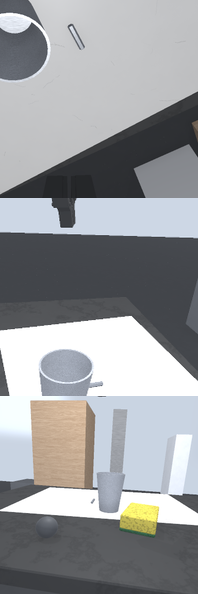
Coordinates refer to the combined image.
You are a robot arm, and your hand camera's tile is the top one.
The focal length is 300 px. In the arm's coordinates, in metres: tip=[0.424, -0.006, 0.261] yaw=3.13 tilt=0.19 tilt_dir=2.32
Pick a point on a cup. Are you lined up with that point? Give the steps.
Cup: at (11, 41)
Going straight down, the gripper lands at: (43, 32)
Error right in the picture ~ -0.038 m
Error up in the picture ~ -0.045 m
Picture right, in the arm's axes = (cos(yaw), sin(yaw)) = (cos(3.13), sin(3.13)) = (-1.000, 0.012)
Picture up, in the arm's axes = (-sin(yaw), cos(yaw)) = (-0.012, -1.000)
Move = error right * picture right + error up * picture up = -0.038 * (-1.000, 0.012) + (-0.045) * (-0.012, -1.000) = (0.039, 0.045) m
Goal = tip + move = (0.424, -0.006) + (0.039, 0.045) = (0.463, 0.039) m
Distance to move = sqrt(0.039**2 + 0.045**2) = 0.060 m
Lined up (within 0.02 m)? 0.060 >= 0.02, so no
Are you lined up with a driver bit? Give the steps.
Driver bit: at (76, 36)
Going straight down, the gripper lands at: (43, 32)
Error right in the picture ~ 0.053 m
Error up in the picture ~ -0.052 m
Picture right, in the arm's axes = (cos(yaw), sin(yaw)) = (cos(3.13), sin(3.13)) = (-1.000, 0.012)
Picture up, in the arm's axes = (-sin(yaw), cos(yaw)) = (-0.012, -1.000)
Move = error right * picture right + error up * picture up = 0.053 * (-1.000, 0.012) + (-0.052) * (-0.012, -1.000) = (-0.052, 0.053) m
Goal = tip + move = (0.424, -0.006) + (-0.052, 0.053) = (0.372, 0.047) m
Distance to move = sqrt((-0.052)**2 + 0.053**2) = 0.074 m
Lined up (within 0.02 m)? 0.074 >= 0.02, so no
